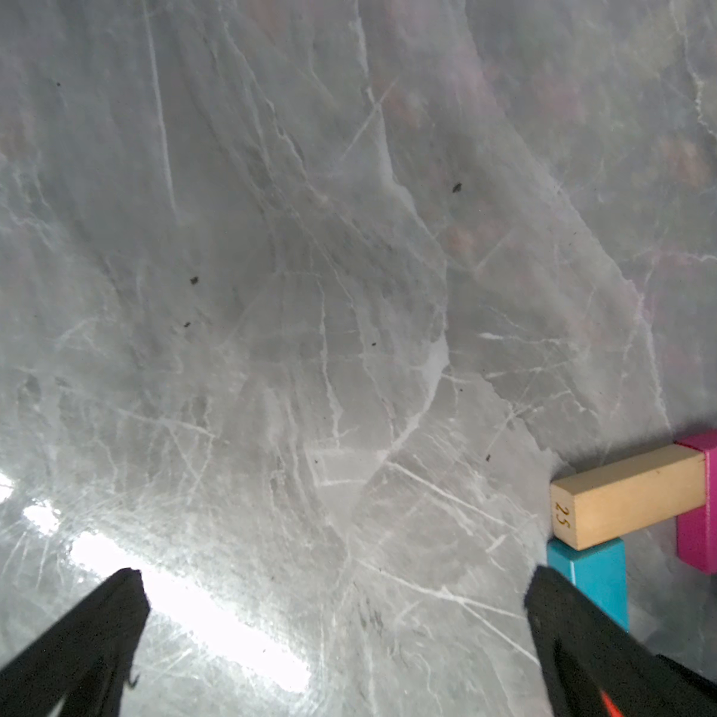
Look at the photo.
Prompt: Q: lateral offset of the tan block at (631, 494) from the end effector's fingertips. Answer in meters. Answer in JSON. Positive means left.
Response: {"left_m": -0.126}

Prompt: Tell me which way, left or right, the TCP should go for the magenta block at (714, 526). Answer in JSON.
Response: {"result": "right"}

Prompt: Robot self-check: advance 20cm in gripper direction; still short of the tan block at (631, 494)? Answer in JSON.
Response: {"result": false}

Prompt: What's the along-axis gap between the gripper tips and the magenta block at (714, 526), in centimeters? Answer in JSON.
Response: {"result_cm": 7.5}

